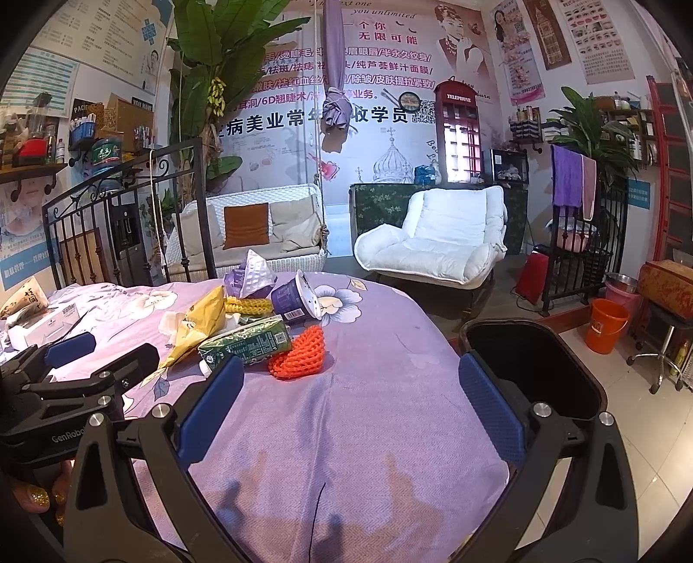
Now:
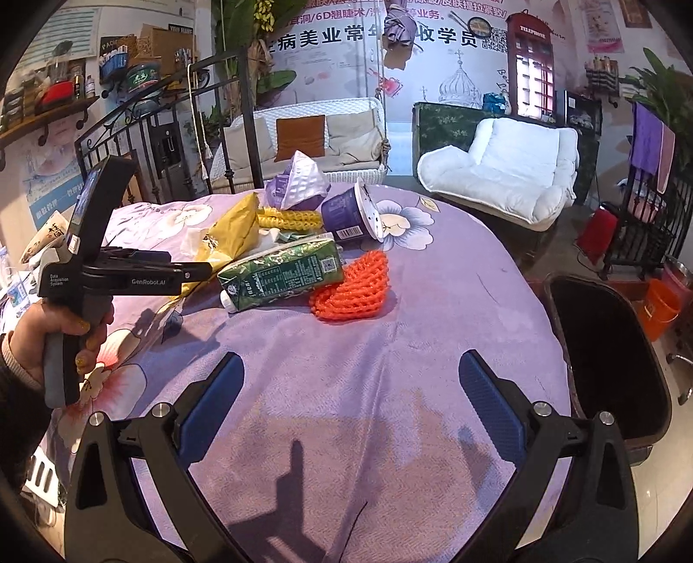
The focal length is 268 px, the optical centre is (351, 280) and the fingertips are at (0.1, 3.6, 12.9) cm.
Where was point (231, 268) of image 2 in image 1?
[207, 343]
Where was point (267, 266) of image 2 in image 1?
[236, 341]
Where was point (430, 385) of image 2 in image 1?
[359, 410]
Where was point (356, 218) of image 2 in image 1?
[298, 303]
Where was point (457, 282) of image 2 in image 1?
[379, 341]
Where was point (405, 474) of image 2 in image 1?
[349, 464]
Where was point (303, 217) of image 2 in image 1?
[257, 303]
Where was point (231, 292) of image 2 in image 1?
[209, 361]
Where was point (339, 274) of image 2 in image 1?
[288, 344]
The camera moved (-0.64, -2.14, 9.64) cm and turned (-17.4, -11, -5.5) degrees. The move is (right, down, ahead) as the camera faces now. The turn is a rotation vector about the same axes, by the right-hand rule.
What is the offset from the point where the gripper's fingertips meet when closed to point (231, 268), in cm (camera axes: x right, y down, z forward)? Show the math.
In image 1: (207, 343)
Lens distortion: too large to triangulate
Depth ≈ 24.7 cm
Right of the camera ≈ -12.0 cm
Down from the camera ≈ -1.2 cm
Offset = (right, down, depth) − fingertips = (-12.0, -1.2, 24.7) − (0.1, 3.6, 12.9) = (-12.1, -4.8, 11.8) cm
Between the fingers? no
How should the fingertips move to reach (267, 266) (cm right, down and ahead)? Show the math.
In image 1: (236, 341)
Lens distortion: too large to triangulate
Depth ≈ 24.6 cm
Right of the camera ≈ -8.0 cm
Down from the camera ≈ -1.3 cm
Offset = (right, down, depth) − fingertips = (-8.0, -1.3, 24.6) − (0.1, 3.6, 12.9) = (-8.1, -4.9, 11.7) cm
Between the fingers? no
